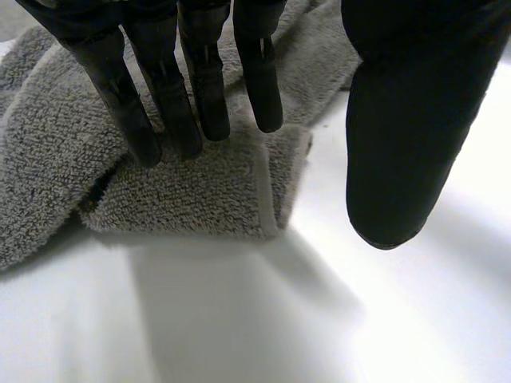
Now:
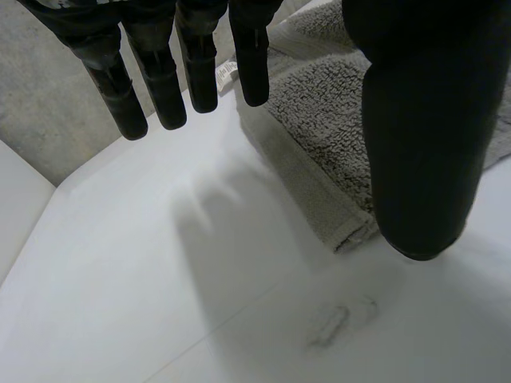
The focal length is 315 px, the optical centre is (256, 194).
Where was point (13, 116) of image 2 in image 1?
out of view
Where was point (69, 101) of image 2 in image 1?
out of view
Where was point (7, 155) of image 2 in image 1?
out of view
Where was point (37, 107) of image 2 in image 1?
out of view
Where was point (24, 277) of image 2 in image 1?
out of view
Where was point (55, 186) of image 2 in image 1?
out of view
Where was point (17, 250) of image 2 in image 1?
out of view
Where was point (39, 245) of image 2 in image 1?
out of view
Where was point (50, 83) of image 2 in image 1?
out of view
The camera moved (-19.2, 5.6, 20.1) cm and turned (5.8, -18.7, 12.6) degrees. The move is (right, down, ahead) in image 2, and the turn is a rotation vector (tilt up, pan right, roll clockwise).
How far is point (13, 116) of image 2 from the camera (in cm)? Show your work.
Match in image 1: out of view, so can't triangulate
Depth by eye ≈ 52.5 cm
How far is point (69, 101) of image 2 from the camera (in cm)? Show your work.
Match in image 1: out of view, so can't triangulate
Depth by eye ≈ 54.4 cm
